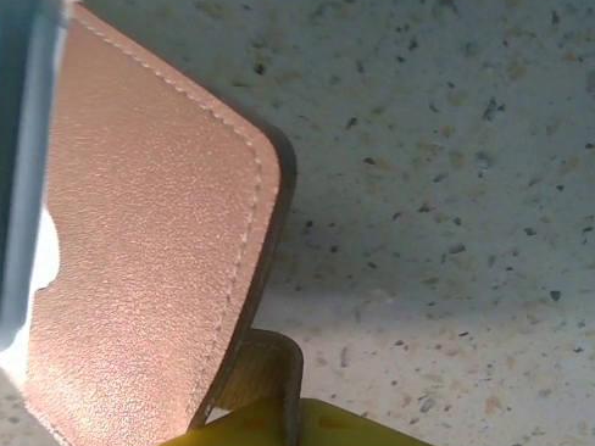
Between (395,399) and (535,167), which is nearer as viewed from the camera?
(535,167)

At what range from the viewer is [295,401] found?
3.34 inches

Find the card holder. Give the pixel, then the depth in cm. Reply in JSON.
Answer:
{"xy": [149, 254], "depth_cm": 8.6}

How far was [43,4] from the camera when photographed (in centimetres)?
8.5

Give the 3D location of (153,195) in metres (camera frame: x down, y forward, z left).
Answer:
(-0.005, 0.085, 0.026)

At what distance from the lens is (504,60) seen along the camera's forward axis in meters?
0.095

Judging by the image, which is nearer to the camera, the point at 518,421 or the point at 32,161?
the point at 32,161

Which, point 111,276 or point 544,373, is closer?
point 111,276

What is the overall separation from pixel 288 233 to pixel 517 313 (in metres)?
0.058

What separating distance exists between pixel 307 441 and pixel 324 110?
0.065m

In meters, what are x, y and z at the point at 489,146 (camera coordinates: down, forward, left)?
(-0.016, 0.101, -0.040)

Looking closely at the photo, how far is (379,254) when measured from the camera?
112mm

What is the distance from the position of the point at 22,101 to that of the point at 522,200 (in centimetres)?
10.3

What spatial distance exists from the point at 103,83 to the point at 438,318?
90mm

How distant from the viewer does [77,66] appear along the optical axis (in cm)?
8.7

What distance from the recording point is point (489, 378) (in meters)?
0.122

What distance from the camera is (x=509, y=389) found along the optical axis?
122mm

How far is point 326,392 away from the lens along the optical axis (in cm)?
12.9
